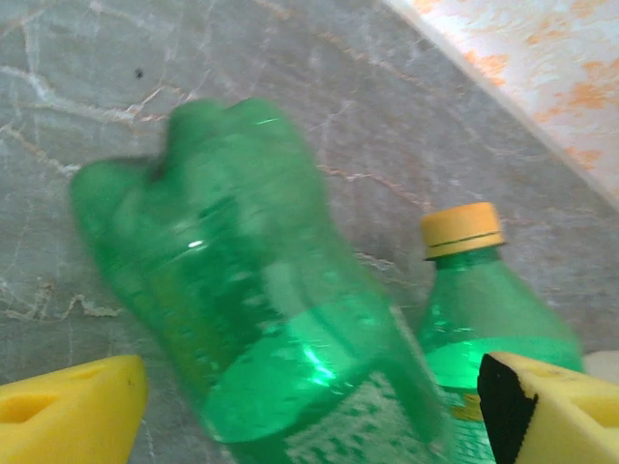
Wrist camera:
If the yellow cap at (463,229) and the green bottle at (262,309) swapped places, which one would move leftward in the picture, the yellow cap at (463,229) or the green bottle at (262,309)?
A: the green bottle
B: the yellow cap

B

Suppose the yellow cap at (463,229) is centered in the frame; which way should the camera turn to center the green bottle at (262,309) instead, left or right?
A: right
B: left

B

Rotate this image 180 degrees: would the green bottle at (262,309) then appear higher than the yellow cap at (463,229)?
A: yes
B: no

A

If someone denied that the green bottle at (262,309) is farther from the camera than the yellow cap at (463,229), would they be right or wrong?
A: wrong
B: right

B

